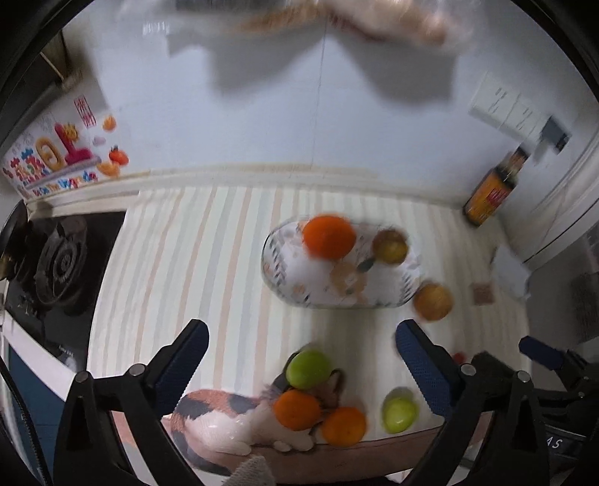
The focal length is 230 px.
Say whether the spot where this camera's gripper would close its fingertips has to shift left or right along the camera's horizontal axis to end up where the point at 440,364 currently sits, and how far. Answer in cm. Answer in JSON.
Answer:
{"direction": "right", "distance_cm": 5.3}

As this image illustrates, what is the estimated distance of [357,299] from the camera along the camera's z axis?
13.72 inches

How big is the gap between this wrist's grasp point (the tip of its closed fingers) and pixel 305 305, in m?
0.229

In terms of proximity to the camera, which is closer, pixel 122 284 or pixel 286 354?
pixel 286 354

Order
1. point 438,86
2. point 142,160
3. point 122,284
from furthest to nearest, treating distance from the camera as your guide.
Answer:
point 142,160 > point 122,284 > point 438,86

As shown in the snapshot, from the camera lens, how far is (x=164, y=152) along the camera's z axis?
0.379 m

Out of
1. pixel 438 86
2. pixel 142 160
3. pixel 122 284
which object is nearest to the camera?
pixel 438 86

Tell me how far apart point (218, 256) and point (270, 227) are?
11.1 centimetres

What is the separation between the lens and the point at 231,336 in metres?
0.328

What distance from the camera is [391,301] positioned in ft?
1.122

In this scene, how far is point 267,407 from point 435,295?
309mm

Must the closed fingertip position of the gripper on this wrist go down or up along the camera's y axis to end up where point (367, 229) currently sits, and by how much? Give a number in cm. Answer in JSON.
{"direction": "up", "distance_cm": 7.9}

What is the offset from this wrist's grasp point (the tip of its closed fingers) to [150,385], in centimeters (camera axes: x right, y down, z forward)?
(-5.1, 1.0, -7.5)

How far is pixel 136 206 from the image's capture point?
43.5 cm

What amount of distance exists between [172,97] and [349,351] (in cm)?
50.3

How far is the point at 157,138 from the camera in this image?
13.54 inches

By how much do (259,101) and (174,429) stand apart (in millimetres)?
542

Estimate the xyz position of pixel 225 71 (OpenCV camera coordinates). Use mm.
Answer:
(-110, -268, 244)

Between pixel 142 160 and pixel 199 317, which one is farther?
pixel 142 160

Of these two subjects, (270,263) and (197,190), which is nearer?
(270,263)

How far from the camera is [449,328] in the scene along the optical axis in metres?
0.339

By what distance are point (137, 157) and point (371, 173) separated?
20.07 inches

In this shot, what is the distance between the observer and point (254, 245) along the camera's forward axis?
1.315 ft

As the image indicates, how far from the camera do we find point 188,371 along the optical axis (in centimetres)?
8.0

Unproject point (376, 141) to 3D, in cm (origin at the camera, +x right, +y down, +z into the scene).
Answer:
(13.6, -20.2, 36.3)

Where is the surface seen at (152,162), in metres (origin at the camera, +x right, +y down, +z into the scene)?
(-0.325, -0.201, 0.400)

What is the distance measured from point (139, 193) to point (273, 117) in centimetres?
38.5
